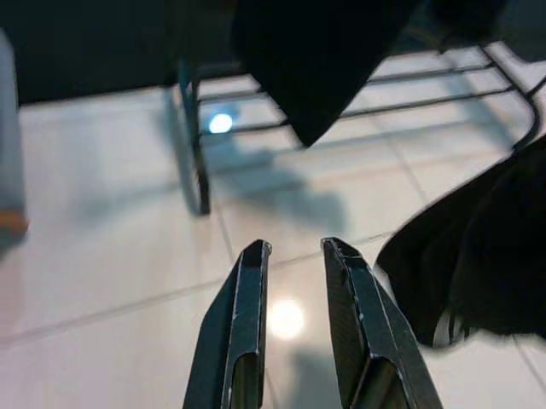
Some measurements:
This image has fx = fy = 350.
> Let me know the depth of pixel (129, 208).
About 881mm.
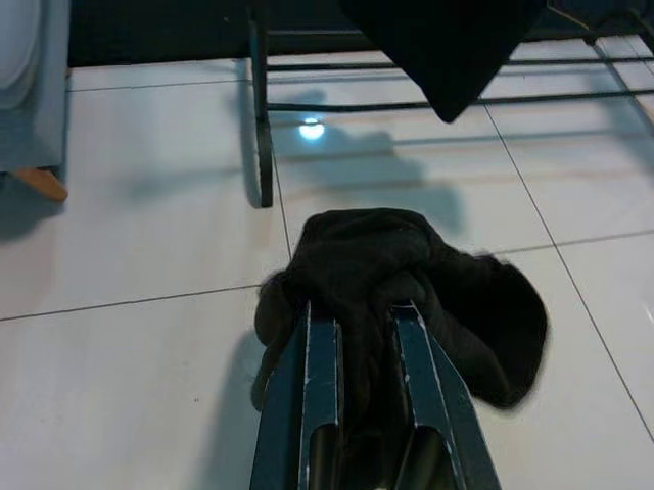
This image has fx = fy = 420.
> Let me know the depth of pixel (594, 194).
About 999mm.
